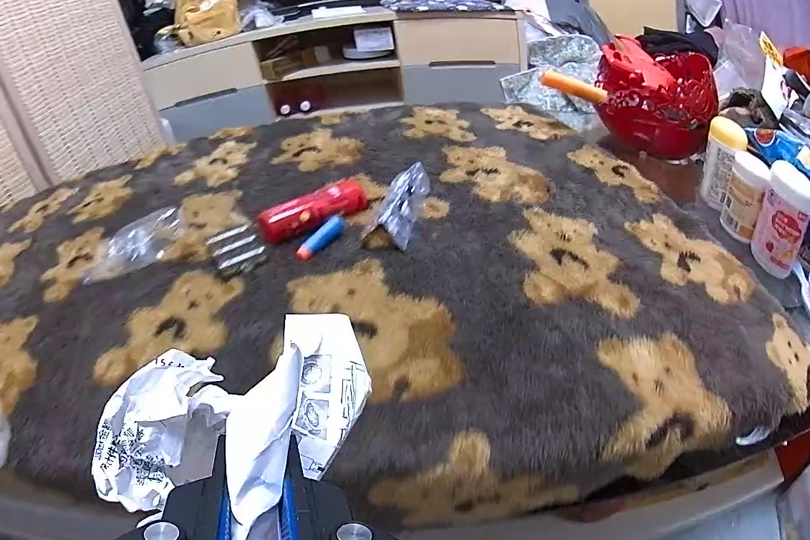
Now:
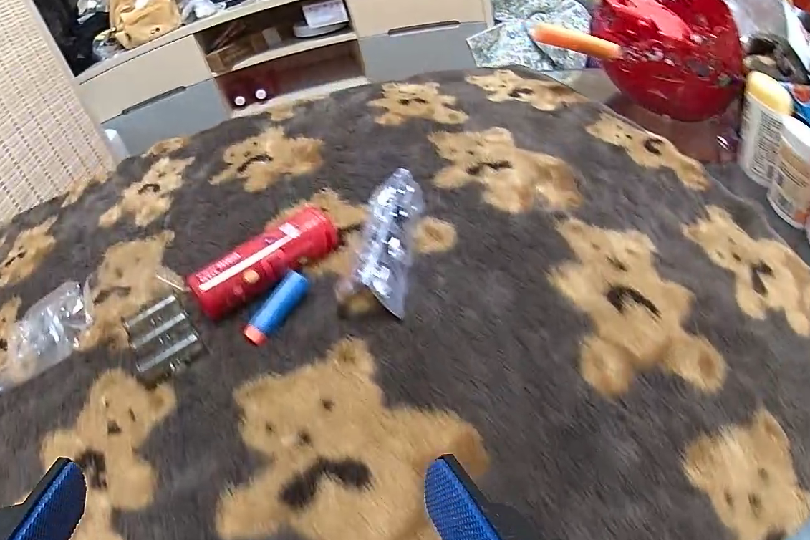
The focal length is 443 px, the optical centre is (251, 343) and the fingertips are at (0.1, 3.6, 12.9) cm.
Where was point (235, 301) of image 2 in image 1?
[291, 231]
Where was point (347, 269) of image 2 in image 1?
[370, 221]
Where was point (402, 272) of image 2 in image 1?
[408, 223]
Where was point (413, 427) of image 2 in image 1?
[407, 307]
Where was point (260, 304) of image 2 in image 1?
[308, 236]
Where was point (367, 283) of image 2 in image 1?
[383, 223]
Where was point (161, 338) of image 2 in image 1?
[236, 249]
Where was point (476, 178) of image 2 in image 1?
[471, 178]
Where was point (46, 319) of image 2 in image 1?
[136, 236]
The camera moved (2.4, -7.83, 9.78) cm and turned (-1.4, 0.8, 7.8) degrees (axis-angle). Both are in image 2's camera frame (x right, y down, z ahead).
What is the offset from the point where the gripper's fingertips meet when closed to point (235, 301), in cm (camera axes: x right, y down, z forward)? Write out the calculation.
Same point in image 1: (291, 231)
Lens distortion: small
With the camera's turn undone = (291, 231) rotated by (1.4, -0.8, -7.8) degrees = (269, 216)
Parallax in y = 216 − 301 = -85 px
Pixels from centre = 216 − 343 = -127 px
Depth = (focal length × move down − pixels from centre × move ahead) ÷ parallax = (443 × (-7.83) − (-127) × 9.78) ÷ (-85) = (-3468.69 − (-1242.06)) ÷ (-85) = -2226.63 ÷ (-85) = 26.2 cm
Right of the camera = (x − centre x) × depth ÷ focal length = (235 − 251) × 26.2 ÷ 443 = -0.9 cm
Down from the camera = (y − centre y) × depth ÷ focal length = (301 − 343) × 26.2 ÷ 443 = -2.5 cm
From the fingertips = (right, down, depth) − fingertips = (-0.9, -2.5, 26.2) − (0.1, 3.6, 12.9) = (-1.0, -6.1, 13.3) cm
Is that point where the fingertips would close? no
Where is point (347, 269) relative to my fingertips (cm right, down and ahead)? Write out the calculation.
Same point in image 1: (370, 221)
Lens distortion: too large to triangulate
Estimated depth ≈ 25.2 cm
Right of the camera ≈ 5.7 cm
Down from the camera ≈ -4.3 cm
From the fingertips = (right, down, depth) − fingertips = (5.7, -4.3, 25.2) − (0.1, 3.6, 12.9) = (5.6, -7.9, 12.3) cm
Is that point where the fingertips would close? no
